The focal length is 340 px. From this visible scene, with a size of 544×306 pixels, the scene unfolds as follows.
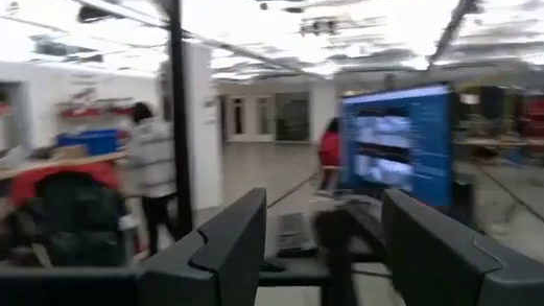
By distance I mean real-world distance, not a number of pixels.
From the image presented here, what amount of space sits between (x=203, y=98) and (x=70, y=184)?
252.3 cm

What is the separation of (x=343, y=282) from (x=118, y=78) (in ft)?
18.74

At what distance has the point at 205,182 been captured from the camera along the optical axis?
4584 millimetres

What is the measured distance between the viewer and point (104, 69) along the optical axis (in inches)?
215.13

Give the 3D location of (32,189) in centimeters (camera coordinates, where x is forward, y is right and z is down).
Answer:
(201.5, -136.3, 20.7)

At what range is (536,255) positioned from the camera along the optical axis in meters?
3.04

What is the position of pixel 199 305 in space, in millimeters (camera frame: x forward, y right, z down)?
(55, -11, 24)

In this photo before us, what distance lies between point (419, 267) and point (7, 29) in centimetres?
609.3

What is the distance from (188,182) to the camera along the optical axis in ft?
2.42

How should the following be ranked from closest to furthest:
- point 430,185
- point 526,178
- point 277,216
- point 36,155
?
point 430,185 < point 277,216 < point 36,155 < point 526,178

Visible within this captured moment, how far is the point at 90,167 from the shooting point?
84.54 inches

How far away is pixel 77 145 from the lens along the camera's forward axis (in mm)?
3414

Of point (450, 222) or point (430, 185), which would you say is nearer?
point (450, 222)

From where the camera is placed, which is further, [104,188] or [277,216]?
[104,188]

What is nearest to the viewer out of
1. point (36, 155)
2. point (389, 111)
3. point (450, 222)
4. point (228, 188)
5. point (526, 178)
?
point (450, 222)

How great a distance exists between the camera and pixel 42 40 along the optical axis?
192.54 inches

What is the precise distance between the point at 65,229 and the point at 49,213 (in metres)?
0.13

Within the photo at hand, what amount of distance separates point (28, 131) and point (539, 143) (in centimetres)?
783.8

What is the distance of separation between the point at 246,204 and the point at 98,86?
19.917ft

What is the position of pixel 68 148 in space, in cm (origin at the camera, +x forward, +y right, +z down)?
(327.3, -190.0, -4.2)

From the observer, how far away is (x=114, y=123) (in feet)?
18.15

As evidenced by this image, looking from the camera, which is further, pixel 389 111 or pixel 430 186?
pixel 389 111

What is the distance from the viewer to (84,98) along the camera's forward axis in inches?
210.42
